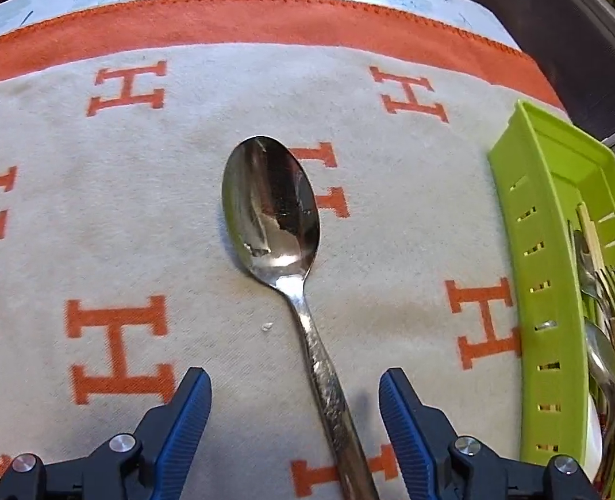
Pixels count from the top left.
### What's the z-distance of the spot at <118, 254> from the camera?
Maybe 13.9 centimetres.

### Could you tell me how far apart the spot at <109, 420> and the spot at <300, 6> really are?
Around 29.5 centimetres, point to point.

### dist the spot at <290, 476> to the spot at <118, 254>?
Close to 11.9 centimetres.

### How far away does the spot at <290, 476> sit from the point where this was shot?
12.0 centimetres.

